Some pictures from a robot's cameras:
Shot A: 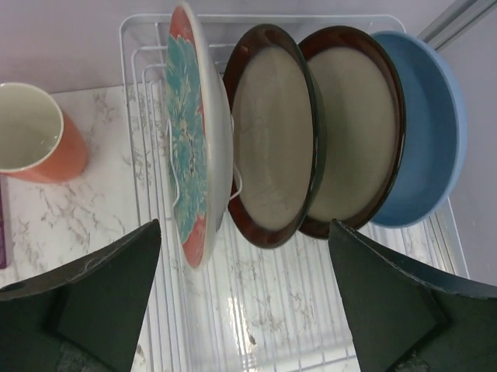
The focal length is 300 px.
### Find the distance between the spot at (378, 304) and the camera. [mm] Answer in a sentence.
That's 92 millimeters.

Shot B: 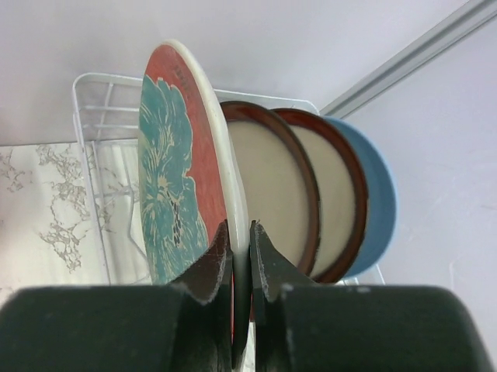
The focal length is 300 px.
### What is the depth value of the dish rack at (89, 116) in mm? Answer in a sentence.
The camera is 300 millimeters from the dish rack at (89, 116).

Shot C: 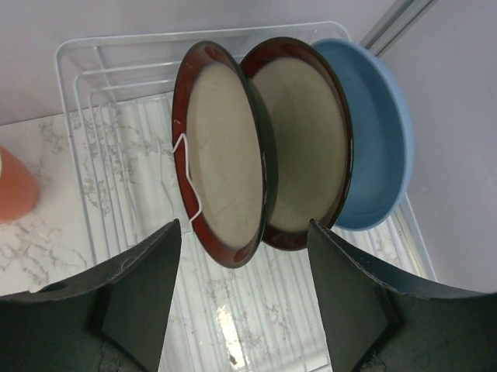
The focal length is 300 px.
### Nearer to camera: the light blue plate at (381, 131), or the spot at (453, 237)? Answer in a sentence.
That's the light blue plate at (381, 131).

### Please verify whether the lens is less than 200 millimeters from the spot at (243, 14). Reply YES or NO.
NO

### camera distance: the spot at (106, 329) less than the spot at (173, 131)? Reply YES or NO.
YES

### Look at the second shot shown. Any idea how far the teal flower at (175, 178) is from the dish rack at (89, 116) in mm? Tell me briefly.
Estimated: 146 millimeters.

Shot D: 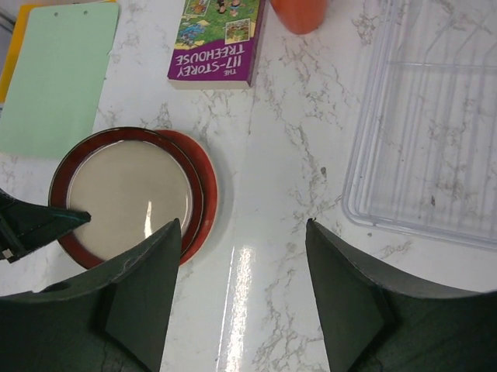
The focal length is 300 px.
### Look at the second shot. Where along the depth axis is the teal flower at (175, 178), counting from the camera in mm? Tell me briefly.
About 221 millimeters from the camera.

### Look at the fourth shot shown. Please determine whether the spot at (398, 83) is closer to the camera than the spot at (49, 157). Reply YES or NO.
YES

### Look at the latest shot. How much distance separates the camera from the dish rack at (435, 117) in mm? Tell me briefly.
Estimated at 366 millimeters.

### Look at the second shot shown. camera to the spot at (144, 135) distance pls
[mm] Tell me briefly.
Looks like 256 millimeters.

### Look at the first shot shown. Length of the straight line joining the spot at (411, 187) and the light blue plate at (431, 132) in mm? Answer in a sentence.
It comes to 57 millimeters.

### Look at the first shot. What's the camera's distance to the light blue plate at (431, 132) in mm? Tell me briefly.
Roughly 264 millimeters from the viewpoint.

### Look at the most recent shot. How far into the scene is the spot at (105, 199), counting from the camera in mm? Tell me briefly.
Approximately 418 millimeters.

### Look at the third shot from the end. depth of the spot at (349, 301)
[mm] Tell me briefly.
33 millimeters, roughly.

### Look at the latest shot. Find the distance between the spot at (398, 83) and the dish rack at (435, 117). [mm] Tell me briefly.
approx 63 millimeters

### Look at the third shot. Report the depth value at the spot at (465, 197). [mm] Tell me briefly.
About 398 millimeters from the camera.

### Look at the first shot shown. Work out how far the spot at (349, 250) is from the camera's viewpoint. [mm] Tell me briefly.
Close to 118 millimeters.

